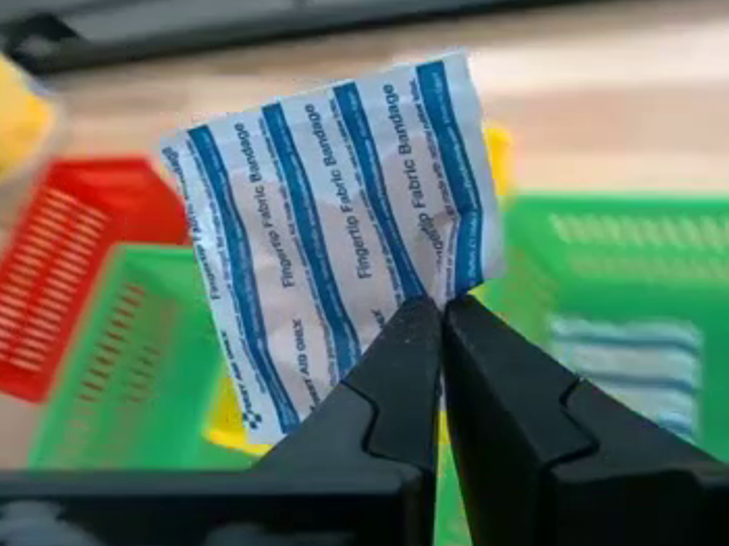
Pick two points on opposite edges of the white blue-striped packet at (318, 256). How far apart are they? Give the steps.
Real size ≈ 5.6 cm
Opposite edges: (207, 291), (494, 202)
Apparent size = sqrt((494 - 207)^2 + (291 - 202)^2) = 300 px
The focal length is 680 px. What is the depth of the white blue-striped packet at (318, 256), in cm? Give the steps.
Distance from the camera = focal length * real size / apparent size = 680 * 5.6 / 300 = 12.7 cm
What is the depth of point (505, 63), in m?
0.384
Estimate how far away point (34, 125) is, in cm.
57.9
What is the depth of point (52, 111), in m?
0.598
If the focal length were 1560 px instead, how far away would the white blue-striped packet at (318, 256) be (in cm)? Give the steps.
Distance from the camera = focal length * real size / apparent size = 1560 * 5.6 / 300 = 29.1 cm
